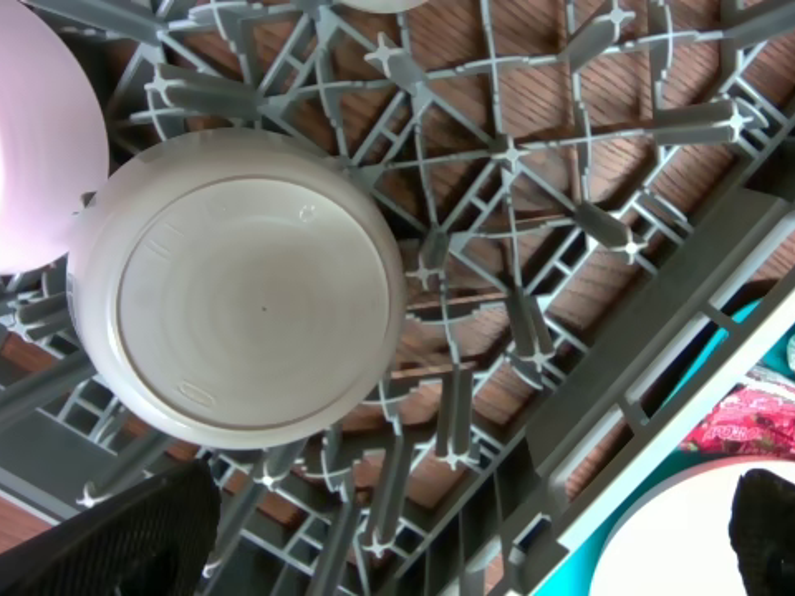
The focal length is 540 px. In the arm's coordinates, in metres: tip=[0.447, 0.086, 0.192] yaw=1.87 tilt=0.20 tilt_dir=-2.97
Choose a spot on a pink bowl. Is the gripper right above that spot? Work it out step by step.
Pink bowl: pixel (5, 149)
Going straight down, the gripper lands at: (466, 271)
Offset right in the image ≈ -0.165 m
Offset up in the image ≈ 0.059 m
Image right, in the arm's axes = (cos(yaw), sin(yaw)) = (cos(1.87), sin(1.87)) = (-0.295, 0.956)
Image up, in the arm's axes = (-sin(yaw), cos(yaw)) = (-0.956, -0.295)
Move = offset right × image right + offset up × image up = -0.165 × (-0.295, 0.956) + 0.059 × (-0.956, -0.295) = (-0.008, -0.175) m
Goal = tip + move = (0.447, 0.086) + (-0.008, -0.175) = (0.439, -0.089) m
Distance to move = √((-0.008)² + (-0.175)²) = 0.175 m
Lined up (within 0.02 m)? 0.175 ≥ 0.02, so no
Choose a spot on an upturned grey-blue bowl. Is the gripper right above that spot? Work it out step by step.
Upturned grey-blue bowl: pixel (244, 307)
Going straight down, the gripper lands at: (466, 271)
Offset right in the image ≈ -0.072 m
Offset up in the image ≈ 0.011 m (as if seen from straight overhead; perspective puts the point's pixel below the landing spot)
Image right, in the arm's axes = (cos(yaw), sin(yaw)) = (cos(1.87), sin(1.87)) = (-0.295, 0.956)
Image up, in the arm's axes = (-sin(yaw), cos(yaw)) = (-0.956, -0.295)
Move = offset right × image right + offset up × image up = -0.072 × (-0.295, 0.956) + 0.011 × (-0.956, -0.295) = (0.011, -0.072) m
Goal = tip + move = (0.447, 0.086) + (0.011, -0.072) = (0.458, 0.014) m
Distance to move = √(0.011² + (-0.072)²) = 0.073 m
Lined up (within 0.02 m)? 0.073 ≥ 0.02, so no
